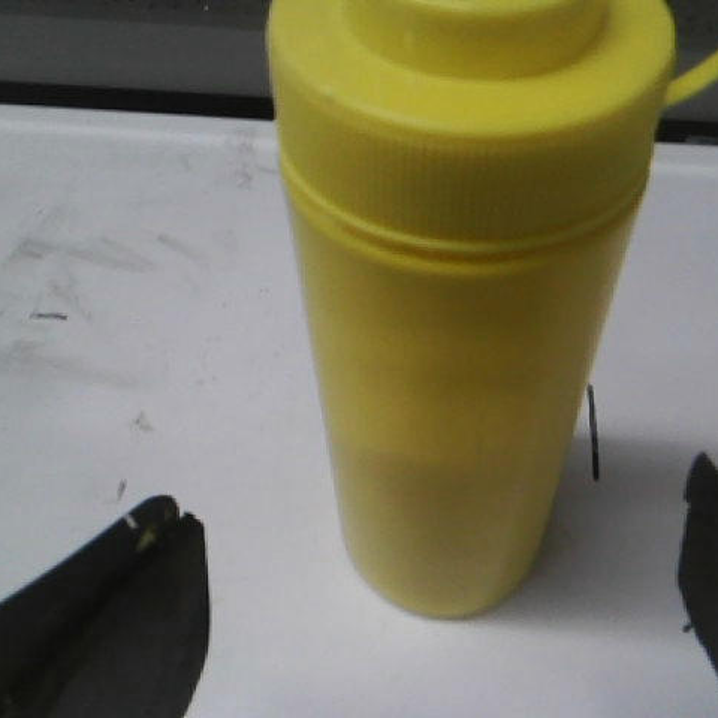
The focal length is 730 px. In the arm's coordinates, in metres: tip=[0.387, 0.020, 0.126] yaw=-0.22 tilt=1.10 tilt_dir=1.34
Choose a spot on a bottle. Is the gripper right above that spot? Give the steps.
Bottle: pixel (465, 141)
Going straight down, the gripper lands: below the image
Offset right in the image ≈ 0.003 m
Offset up in the image ≈ 0.026 m
Image right, in the arm's axes = (cos(yaw), sin(yaw)) = (cos(-0.22), sin(-0.22)) = (0.976, -0.218)
Image up, in the arm's axes = (-sin(yaw), cos(yaw)) = (0.218, 0.976)
Move = offset right × image right + offset up × image up = 0.003 × (0.976, -0.218) + 0.026 × (0.218, 0.976) = (0.009, 0.025) m
Goal = tip + move = (0.387, 0.020) + (0.009, 0.025) = (0.396, 0.045) m
Distance to move = √(0.009² + 0.025²) = 0.027 m
Lined up (within 0.02 m)? 0.027 ≥ 0.02, so no
